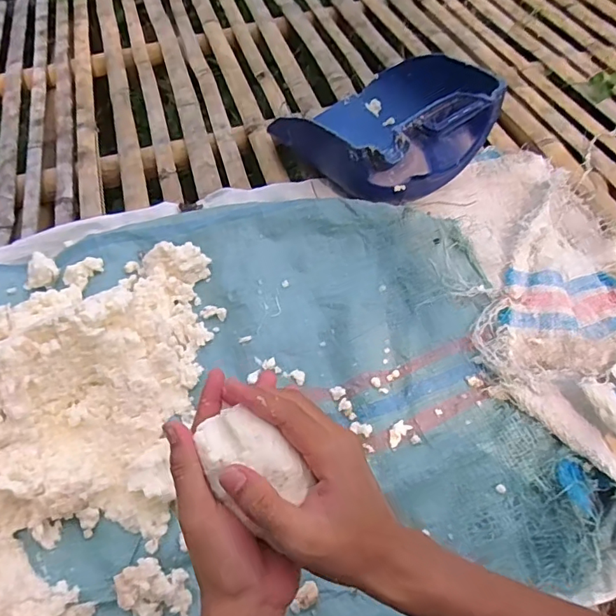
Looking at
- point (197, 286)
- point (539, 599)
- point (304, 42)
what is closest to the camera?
point (539, 599)

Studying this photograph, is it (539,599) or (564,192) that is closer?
(539,599)

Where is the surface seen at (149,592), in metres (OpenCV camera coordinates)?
(-0.163, 0.293, 0.527)

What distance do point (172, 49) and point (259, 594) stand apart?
1.209 metres

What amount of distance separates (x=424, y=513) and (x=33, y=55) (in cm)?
132.9

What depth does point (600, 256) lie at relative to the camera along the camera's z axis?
28.95 inches

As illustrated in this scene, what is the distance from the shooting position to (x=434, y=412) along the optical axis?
24.46 inches

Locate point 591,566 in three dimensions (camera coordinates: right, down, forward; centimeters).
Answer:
(28.0, 25.5, 50.5)

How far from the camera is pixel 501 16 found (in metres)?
1.161

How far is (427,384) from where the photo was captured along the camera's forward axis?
0.645 metres

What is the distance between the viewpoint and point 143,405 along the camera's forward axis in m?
0.628

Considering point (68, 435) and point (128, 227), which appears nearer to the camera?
point (68, 435)

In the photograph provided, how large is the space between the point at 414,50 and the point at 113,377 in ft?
3.071

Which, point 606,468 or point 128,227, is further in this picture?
point 128,227

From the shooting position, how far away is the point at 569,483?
53.1 centimetres

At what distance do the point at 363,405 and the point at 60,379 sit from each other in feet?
1.197

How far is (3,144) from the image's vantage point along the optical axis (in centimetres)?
102.9

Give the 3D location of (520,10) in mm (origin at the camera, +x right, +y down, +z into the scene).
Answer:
(486, -680, 1169)

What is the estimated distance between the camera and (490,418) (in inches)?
23.39

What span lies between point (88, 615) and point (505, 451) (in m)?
0.469

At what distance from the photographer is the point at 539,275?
69.0cm

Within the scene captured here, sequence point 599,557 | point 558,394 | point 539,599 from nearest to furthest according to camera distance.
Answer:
point 539,599 → point 599,557 → point 558,394

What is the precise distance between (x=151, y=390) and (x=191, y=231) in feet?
0.908
